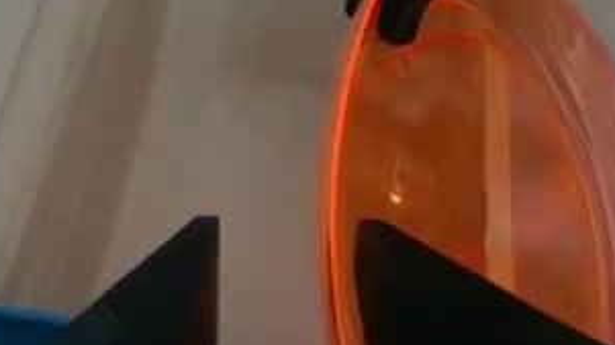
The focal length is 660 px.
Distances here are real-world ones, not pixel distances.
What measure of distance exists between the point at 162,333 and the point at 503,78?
4.82 inches

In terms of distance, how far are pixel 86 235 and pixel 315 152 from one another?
7.9 cm

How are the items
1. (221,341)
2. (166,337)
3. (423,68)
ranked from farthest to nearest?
(221,341), (423,68), (166,337)

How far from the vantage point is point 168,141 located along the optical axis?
217 mm

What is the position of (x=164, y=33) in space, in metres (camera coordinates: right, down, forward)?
(-0.051, -0.050, 0.231)

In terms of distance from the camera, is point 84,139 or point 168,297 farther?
point 84,139

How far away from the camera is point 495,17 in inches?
6.34

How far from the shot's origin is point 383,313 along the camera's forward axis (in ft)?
0.309

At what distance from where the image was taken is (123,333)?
0.066 metres

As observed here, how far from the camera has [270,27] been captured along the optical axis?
0.778ft

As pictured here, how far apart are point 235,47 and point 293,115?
3.3 centimetres

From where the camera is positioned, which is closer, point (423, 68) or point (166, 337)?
point (166, 337)

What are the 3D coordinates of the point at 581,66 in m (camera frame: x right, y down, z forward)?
(0.069, -0.027, 0.176)

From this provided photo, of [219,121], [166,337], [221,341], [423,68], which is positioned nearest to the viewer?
[166,337]

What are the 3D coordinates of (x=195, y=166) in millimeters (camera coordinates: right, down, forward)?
(-37, -2, 215)

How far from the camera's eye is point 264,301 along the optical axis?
20.4 cm

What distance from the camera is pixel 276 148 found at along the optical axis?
0.727ft

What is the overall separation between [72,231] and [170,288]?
5.42 inches

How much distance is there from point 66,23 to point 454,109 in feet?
0.471

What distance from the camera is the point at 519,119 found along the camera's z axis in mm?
168

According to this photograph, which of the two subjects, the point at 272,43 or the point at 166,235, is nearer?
the point at 166,235

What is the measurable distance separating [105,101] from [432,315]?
6.59 inches

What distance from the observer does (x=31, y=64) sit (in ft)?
0.720
